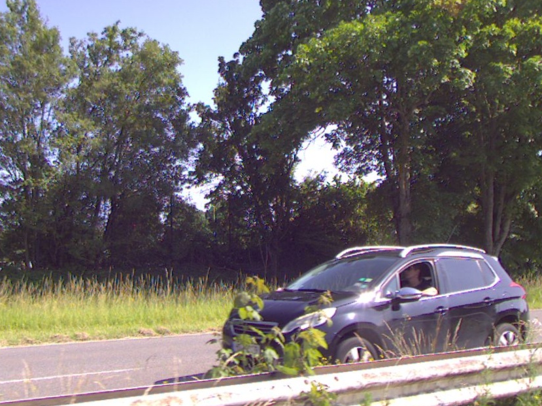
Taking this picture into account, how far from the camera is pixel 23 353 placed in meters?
9.93

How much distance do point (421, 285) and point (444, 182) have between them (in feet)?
71.9

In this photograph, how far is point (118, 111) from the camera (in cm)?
2654

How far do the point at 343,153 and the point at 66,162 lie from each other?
1549 cm

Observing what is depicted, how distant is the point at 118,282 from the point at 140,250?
2399 mm

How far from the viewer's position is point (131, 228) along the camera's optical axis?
89.7 ft

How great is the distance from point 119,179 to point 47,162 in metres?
4.75

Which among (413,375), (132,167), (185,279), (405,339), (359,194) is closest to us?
(413,375)

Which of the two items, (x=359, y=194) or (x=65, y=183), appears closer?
(x=65, y=183)

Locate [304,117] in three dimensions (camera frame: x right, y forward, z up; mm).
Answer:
(1083, 22495, 2790)

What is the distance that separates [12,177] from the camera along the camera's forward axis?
2724 cm

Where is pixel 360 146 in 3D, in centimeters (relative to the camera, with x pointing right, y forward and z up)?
(454, 3445, 279)

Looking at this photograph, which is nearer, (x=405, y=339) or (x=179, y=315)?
(x=405, y=339)

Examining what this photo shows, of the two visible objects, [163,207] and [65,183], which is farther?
[163,207]

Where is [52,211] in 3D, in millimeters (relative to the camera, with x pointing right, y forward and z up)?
(-9013, 25710, -307)

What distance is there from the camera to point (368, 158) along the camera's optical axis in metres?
33.7

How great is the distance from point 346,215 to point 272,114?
46.5 ft

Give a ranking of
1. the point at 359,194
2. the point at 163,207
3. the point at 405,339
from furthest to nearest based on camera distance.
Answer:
the point at 359,194, the point at 163,207, the point at 405,339

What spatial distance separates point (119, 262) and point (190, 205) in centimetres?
423

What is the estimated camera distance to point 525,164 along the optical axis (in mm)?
26121

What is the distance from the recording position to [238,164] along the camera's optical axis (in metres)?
32.0

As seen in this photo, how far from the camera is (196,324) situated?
1416cm

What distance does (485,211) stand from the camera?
89.9 ft
